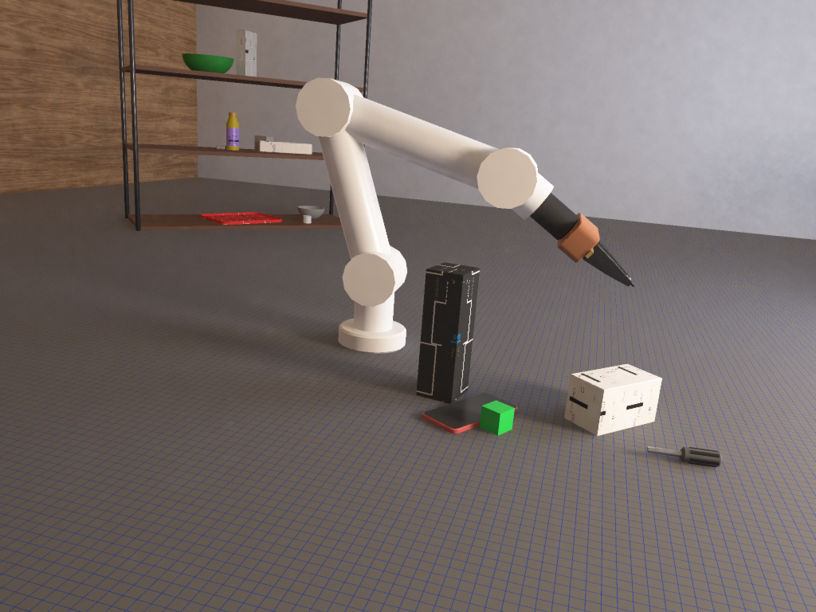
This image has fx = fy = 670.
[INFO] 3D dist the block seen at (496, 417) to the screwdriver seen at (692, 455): 26.6 centimeters
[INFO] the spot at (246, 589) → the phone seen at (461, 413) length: 46.5 centimeters
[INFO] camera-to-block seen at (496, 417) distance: 95.2 centimeters
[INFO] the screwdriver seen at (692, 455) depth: 90.4 centimeters
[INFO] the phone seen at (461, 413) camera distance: 100.2 centimeters
